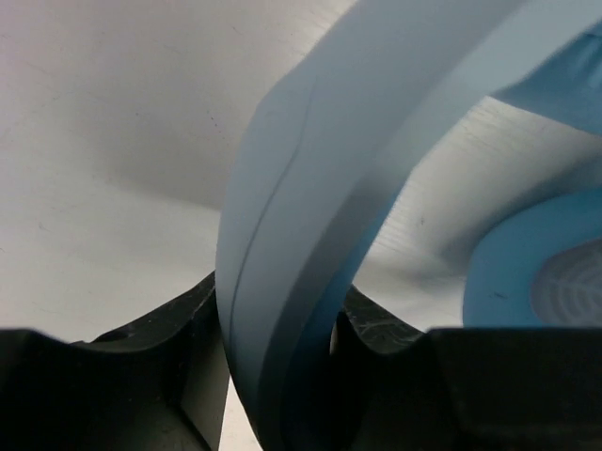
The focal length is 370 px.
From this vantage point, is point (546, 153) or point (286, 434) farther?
point (546, 153)

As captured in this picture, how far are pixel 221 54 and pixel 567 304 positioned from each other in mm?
167

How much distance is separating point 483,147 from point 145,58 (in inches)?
5.61

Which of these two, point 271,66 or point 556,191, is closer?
point 271,66

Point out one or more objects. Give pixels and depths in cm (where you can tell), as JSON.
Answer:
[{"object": "headband", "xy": [282, 236]}, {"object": "ear cup", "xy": [537, 282], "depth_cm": 15.7}]

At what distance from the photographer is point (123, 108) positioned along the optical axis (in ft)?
0.468

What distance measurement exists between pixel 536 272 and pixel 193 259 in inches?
6.17

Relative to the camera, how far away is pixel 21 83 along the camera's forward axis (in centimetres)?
13.5

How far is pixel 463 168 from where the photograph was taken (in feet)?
0.545

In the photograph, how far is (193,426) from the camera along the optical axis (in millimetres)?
82

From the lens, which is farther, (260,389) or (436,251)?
(436,251)

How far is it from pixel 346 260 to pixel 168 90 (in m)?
0.111

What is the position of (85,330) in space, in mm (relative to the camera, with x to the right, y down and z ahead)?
(-115, 56, 202)

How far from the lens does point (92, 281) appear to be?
0.185 metres

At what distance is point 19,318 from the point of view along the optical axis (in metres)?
0.195

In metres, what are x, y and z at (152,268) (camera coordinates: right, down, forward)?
(-0.070, 0.020, 0.184)

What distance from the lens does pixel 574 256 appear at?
0.502 ft

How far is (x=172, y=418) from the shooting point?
0.228 ft
